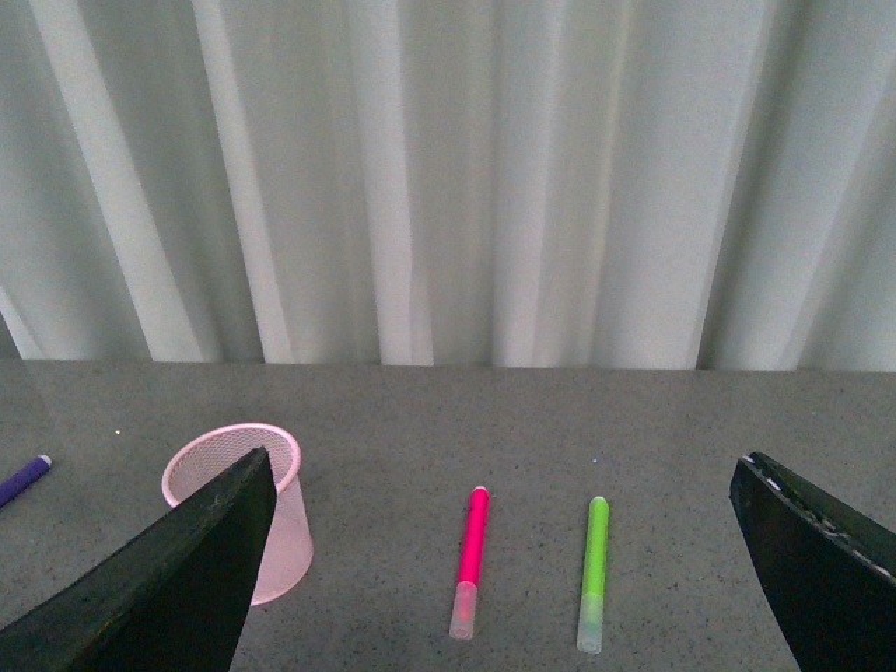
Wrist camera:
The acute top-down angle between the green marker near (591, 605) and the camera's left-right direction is 74 degrees.
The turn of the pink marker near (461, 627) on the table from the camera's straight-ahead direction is 10 degrees.
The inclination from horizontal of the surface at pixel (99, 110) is 88 degrees.
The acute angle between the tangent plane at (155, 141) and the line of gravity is 0 degrees.
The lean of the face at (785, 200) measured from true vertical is 2 degrees.
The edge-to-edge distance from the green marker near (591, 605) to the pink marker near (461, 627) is 68 mm.
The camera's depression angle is 29 degrees.
